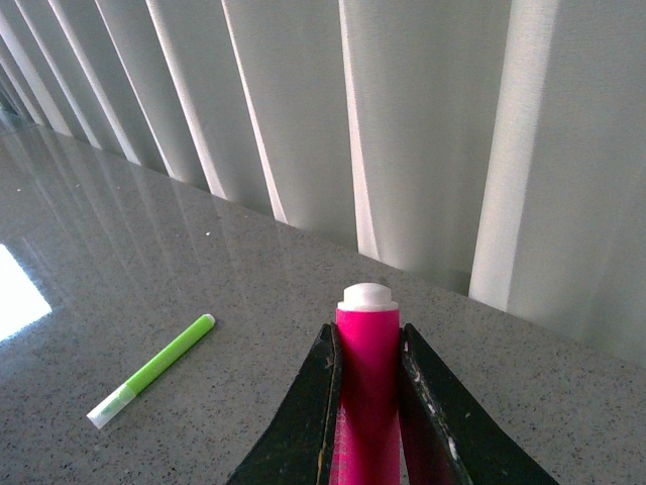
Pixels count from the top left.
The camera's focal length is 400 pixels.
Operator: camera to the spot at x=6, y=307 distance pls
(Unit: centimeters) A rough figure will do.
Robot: 50 centimeters
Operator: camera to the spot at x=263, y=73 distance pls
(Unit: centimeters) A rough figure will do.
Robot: 43 centimeters
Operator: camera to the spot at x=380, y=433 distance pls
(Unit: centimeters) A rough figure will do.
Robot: 9 centimeters
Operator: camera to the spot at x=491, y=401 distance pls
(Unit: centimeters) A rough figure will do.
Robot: 31 centimeters
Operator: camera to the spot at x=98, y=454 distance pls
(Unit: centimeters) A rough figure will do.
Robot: 32 centimeters
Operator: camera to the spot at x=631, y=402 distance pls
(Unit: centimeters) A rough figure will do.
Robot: 29 centimeters
